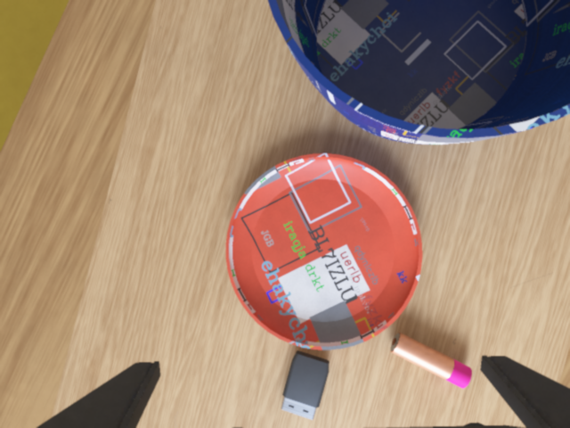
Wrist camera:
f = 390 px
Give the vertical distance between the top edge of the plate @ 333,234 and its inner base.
1 cm.

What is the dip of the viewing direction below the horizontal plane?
83°.

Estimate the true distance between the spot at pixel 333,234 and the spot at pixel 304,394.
11 cm.

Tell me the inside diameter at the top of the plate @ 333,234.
13 cm.

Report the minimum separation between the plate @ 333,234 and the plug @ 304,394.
1 cm.

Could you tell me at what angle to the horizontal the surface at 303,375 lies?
0°.

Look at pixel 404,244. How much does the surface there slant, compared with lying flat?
29°.

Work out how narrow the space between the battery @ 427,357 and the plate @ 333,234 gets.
1 cm.

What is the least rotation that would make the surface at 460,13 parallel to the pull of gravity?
90°.

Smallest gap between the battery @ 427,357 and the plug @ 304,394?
4 cm.

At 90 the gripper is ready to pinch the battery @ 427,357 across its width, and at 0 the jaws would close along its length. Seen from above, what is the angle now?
26°.

